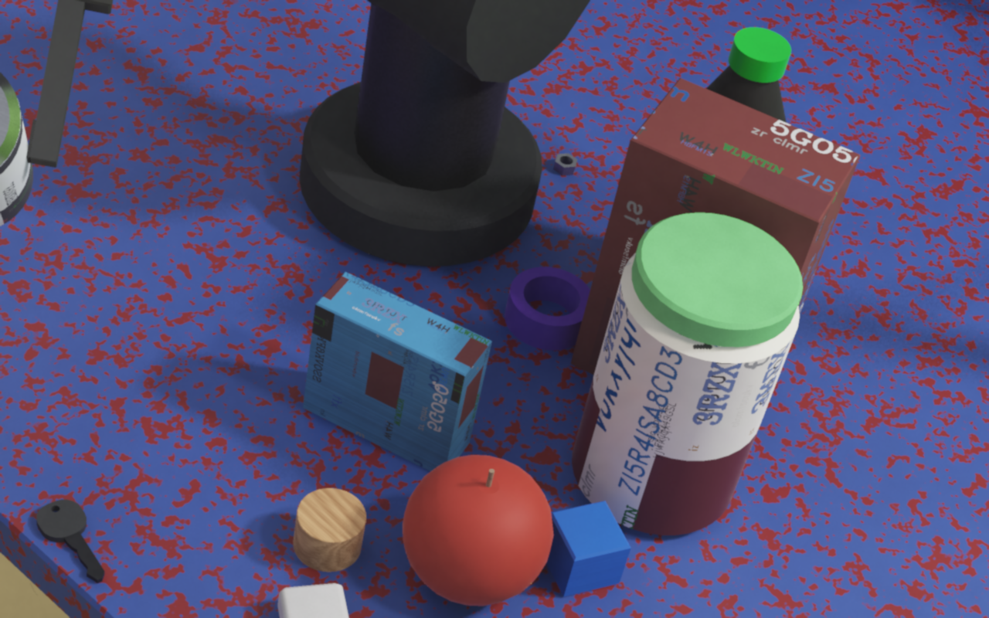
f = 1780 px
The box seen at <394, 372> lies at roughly 34 inches from the camera.
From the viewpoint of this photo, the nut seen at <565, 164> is 43 inches away.
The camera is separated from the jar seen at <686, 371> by 32 inches.
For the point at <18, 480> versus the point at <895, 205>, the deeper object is the point at <895, 205>.
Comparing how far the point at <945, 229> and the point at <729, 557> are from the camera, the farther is the point at <945, 229>.
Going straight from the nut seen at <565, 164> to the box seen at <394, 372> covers 11 inches.
